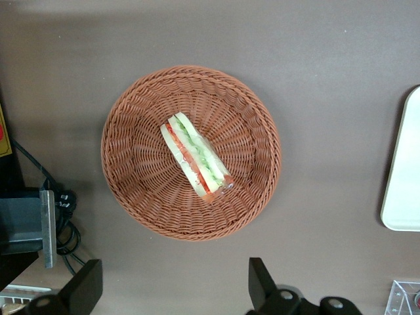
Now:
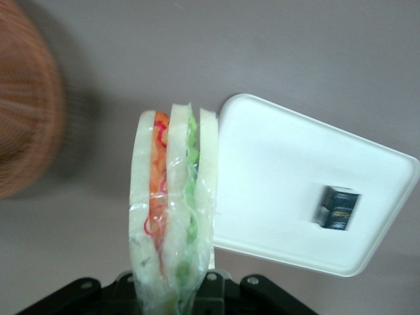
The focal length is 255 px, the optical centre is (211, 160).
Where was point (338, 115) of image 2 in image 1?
out of view
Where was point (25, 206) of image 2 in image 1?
[250, 226]
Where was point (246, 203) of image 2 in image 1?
out of view
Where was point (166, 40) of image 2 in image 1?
[342, 60]
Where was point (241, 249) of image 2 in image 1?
out of view
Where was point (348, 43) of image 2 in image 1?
out of view
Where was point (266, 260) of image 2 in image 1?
out of view
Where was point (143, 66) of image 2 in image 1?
[326, 89]
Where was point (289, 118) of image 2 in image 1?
out of view
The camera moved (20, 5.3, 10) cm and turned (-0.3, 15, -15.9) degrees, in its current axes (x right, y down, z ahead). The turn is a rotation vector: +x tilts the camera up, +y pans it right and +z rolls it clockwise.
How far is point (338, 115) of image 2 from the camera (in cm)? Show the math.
Same point in image 1: out of view, so can't triangulate
Estimated depth ~ 41.0 cm
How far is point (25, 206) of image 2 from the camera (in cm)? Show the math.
Same point in image 1: (250, 226)
Lens distortion: small
Without the rotation = (250, 226) rotated by (0.3, -15, 15.9) degrees = (164, 224)
Disparity in x = 164 - 25 = 139 px
Pixels from centre = 164 - 211 = -47 px
Depth = (focal length * move right - pixels from centre * move ahead) / disparity = (255 * 20 - (-47) * 10) / 139 = (5100 - (-470)) / 139 = 5570 / 139 = 40.1 cm
